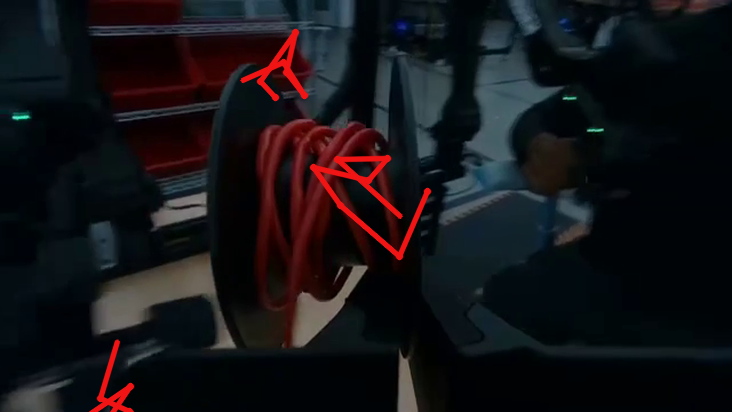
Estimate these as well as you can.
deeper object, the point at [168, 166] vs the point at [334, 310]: point at [168, 166]
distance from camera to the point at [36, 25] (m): 0.266
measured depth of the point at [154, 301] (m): 0.480
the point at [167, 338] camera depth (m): 0.212
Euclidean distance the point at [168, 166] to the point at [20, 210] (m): 1.725
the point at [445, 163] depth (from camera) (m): 0.803
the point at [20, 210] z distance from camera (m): 0.190
